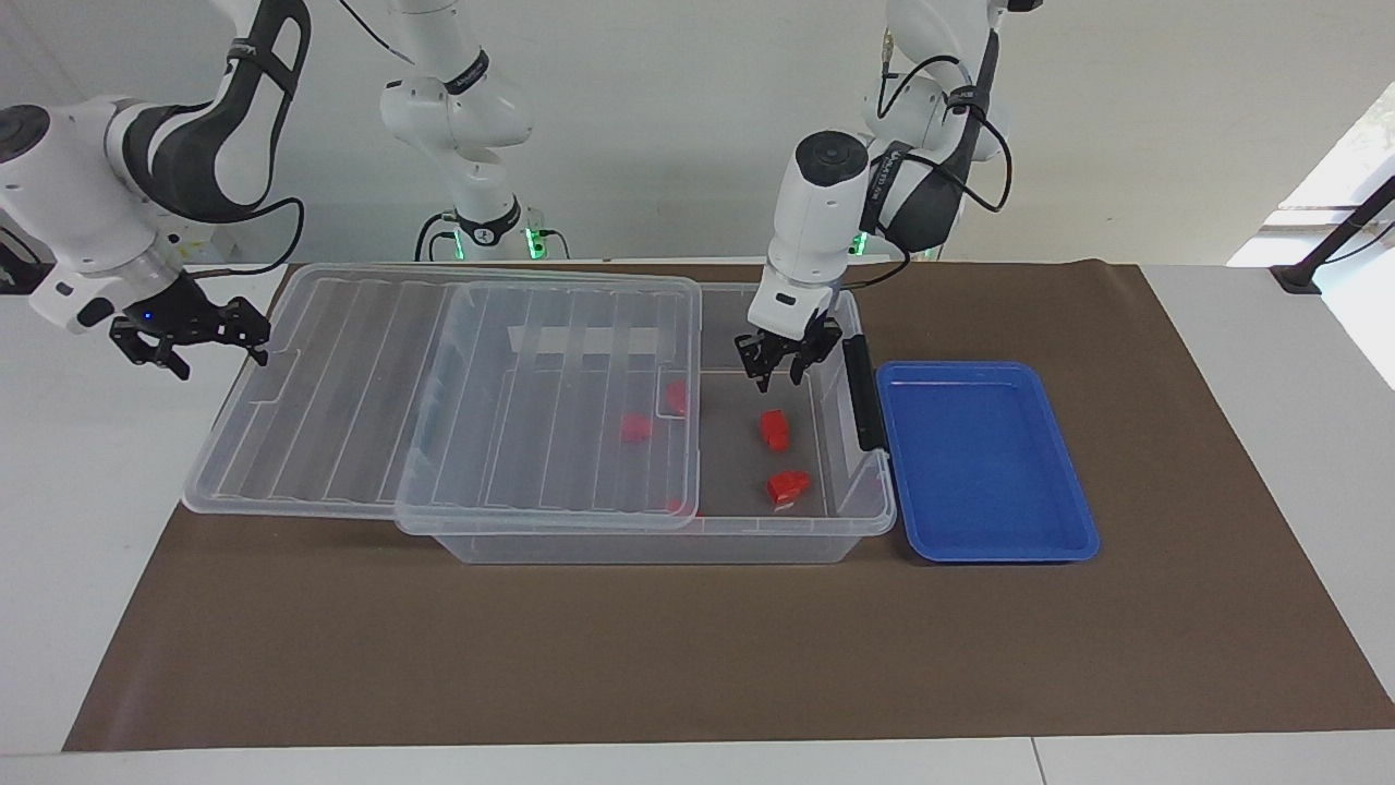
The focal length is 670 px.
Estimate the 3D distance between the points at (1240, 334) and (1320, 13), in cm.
96.7
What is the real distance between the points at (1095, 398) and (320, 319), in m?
1.177
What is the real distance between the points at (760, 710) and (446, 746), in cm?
36.9
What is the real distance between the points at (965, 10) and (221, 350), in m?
1.190
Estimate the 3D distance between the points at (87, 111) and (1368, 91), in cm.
255.8
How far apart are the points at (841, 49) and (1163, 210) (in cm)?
116.9
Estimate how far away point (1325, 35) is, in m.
1.585
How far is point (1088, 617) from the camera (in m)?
0.878
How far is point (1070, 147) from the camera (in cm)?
181.0
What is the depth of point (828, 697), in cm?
81.8
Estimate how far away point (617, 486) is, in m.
0.780
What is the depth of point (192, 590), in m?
0.876
